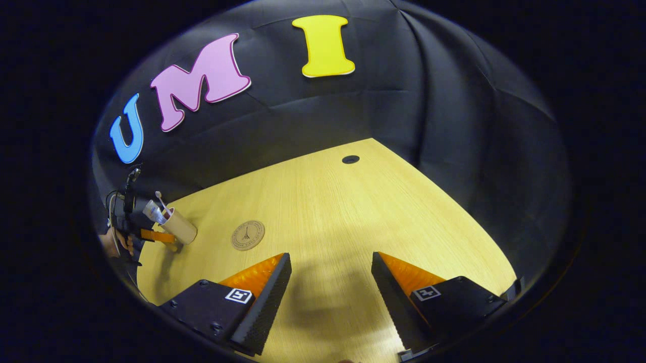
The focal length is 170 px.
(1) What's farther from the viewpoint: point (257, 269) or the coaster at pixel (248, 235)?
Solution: coaster at pixel (248, 235)
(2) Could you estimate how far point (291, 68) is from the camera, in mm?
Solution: 344
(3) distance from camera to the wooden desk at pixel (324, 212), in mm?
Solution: 312
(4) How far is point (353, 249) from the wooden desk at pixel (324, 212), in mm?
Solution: 108
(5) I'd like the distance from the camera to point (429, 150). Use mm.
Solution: 513
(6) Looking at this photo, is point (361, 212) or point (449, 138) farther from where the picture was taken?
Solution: point (449, 138)
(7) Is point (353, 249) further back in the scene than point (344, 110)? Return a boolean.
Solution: false
